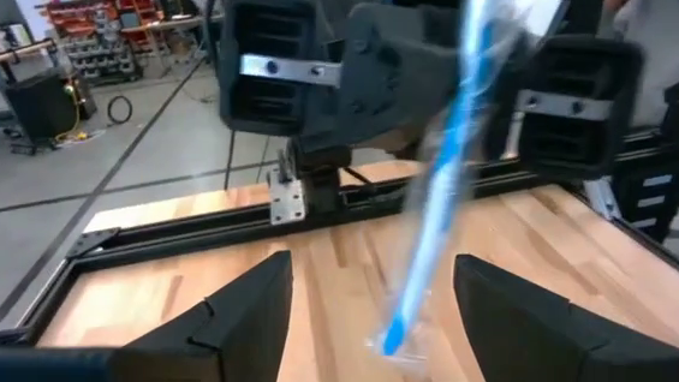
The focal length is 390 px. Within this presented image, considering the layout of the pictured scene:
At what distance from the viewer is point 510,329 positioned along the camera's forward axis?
7.7cm

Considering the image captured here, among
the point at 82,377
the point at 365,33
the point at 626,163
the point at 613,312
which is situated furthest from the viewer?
the point at 626,163

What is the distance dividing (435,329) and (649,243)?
1.018ft

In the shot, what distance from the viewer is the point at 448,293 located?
17.69 inches

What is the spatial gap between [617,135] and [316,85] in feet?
0.458

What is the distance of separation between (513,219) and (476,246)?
0.298 feet

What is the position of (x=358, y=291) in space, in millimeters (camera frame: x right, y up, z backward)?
(23, -122, -469)

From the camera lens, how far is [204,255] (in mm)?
559

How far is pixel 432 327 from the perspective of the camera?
16.15 inches

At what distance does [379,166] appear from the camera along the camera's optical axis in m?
0.705

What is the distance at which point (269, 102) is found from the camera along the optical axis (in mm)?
185

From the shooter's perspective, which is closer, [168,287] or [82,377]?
[82,377]

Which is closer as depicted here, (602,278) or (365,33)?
(365,33)

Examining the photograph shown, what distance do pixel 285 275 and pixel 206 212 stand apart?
566mm

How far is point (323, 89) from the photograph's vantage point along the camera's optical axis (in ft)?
0.601

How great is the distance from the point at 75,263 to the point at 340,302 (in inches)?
15.13

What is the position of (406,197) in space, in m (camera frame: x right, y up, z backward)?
(0.105, -0.011, -0.610)

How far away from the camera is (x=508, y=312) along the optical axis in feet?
0.254

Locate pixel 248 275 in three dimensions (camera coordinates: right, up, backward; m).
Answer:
(-0.021, -0.020, -0.089)

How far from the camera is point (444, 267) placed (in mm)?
489

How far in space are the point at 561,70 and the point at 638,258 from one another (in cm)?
41.4

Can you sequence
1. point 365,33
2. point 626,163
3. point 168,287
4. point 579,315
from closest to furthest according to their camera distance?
point 579,315
point 365,33
point 168,287
point 626,163
